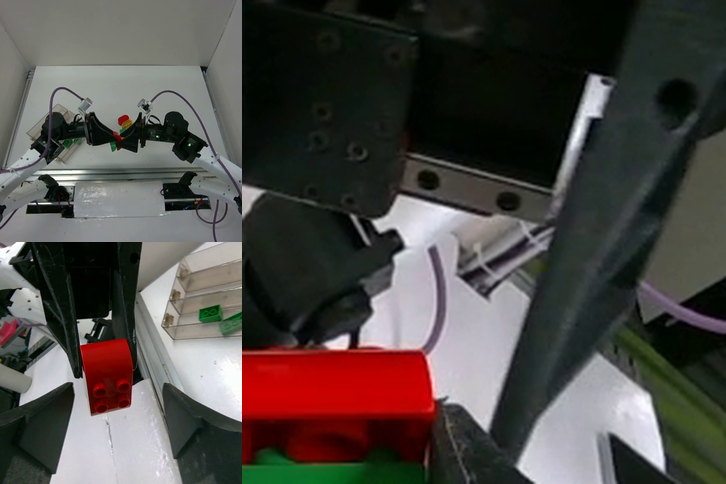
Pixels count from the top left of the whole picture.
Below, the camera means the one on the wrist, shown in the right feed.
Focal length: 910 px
Which is closer to the camera if you compare the red brick at (x=326, y=402) and the spot at pixel (x=703, y=406)?
Options: the red brick at (x=326, y=402) | the spot at pixel (x=703, y=406)
the red brick at (x=326, y=402)

distance camera the spot at pixel (x=382, y=422)
Options: 13 cm | 23 cm
13 cm

Quick one: depth of the spot at pixel (x=569, y=359)?
Options: 17 cm | 33 cm
17 cm

So how far away from us is the spot at pixel (x=444, y=434) in this picture?
Options: 12 cm | 18 cm | 8 cm | 26 cm
12 cm

Looking at this photo, what's the depth of the spot at pixel (x=275, y=260)?
Options: 49 cm | 30 cm
49 cm

